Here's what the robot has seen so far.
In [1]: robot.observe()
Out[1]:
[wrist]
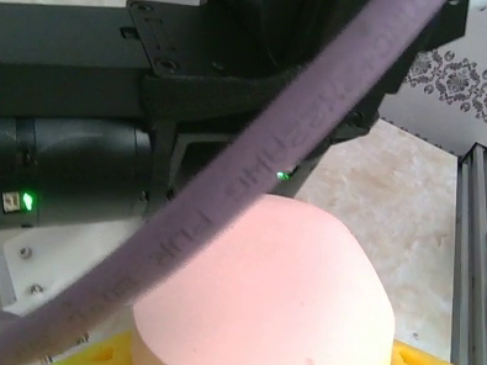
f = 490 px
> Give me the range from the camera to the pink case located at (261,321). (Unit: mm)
69 millimeters
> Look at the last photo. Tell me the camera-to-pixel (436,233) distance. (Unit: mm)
519 millimeters
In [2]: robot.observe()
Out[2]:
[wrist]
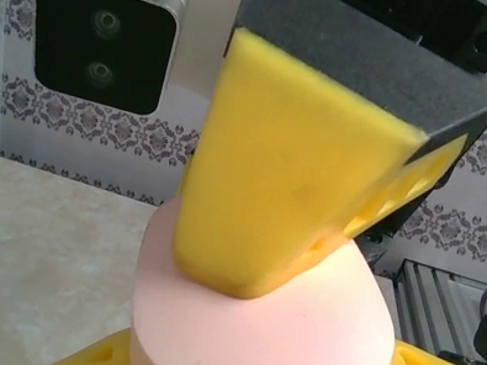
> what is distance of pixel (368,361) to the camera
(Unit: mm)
72 millimeters
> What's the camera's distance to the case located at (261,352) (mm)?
69 millimeters
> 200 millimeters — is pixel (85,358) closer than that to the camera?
Yes
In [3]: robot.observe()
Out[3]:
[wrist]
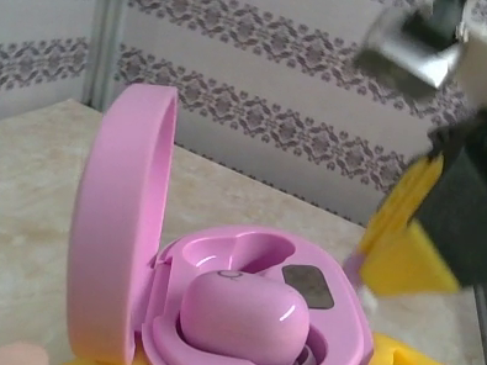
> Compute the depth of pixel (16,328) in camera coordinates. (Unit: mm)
390 millimeters
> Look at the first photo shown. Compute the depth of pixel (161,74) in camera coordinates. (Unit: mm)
138 millimeters
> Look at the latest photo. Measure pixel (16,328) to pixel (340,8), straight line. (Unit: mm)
598 millimeters
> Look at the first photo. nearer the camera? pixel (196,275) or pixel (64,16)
Pixel (196,275)
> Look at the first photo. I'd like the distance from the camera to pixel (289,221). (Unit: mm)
91 millimeters
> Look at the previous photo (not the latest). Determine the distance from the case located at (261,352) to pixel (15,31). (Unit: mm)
816 millimeters
